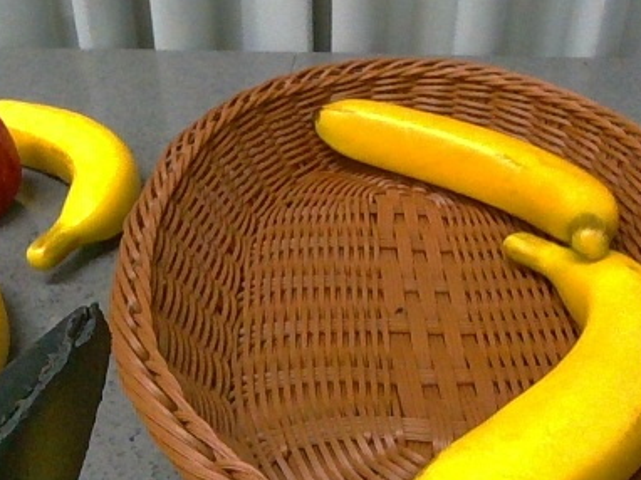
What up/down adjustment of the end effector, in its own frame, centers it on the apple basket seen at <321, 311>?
You'd move 5.7 in down.

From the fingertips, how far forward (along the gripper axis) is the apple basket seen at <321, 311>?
6.3 in or so.

